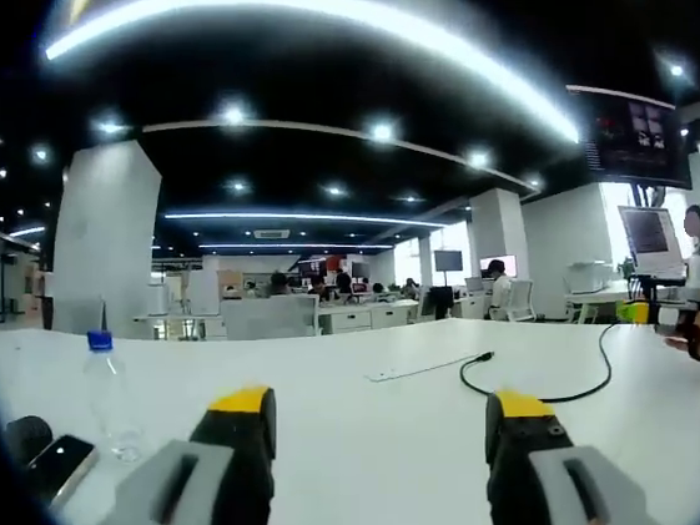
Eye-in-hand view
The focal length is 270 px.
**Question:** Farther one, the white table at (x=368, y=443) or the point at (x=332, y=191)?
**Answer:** the point at (x=332, y=191)

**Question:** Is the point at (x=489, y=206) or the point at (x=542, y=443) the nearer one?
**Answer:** the point at (x=542, y=443)

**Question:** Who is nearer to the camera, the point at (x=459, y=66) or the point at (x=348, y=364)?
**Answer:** the point at (x=348, y=364)

